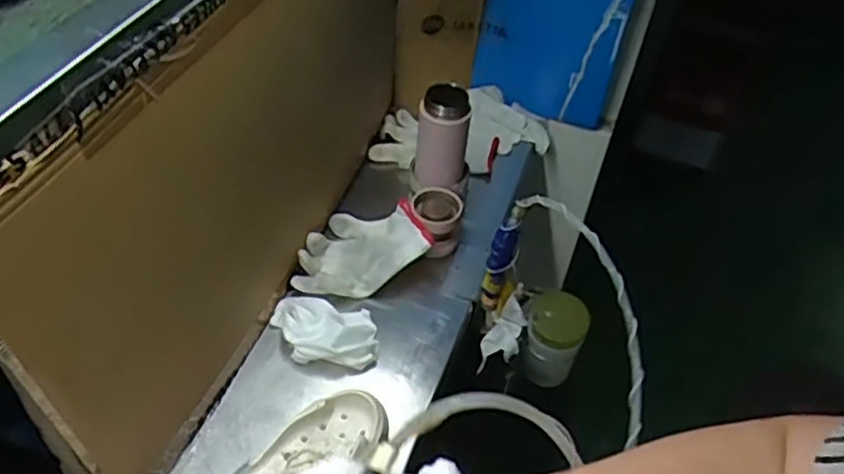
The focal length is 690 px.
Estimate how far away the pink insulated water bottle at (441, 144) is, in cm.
87.8
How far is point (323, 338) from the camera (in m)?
0.778
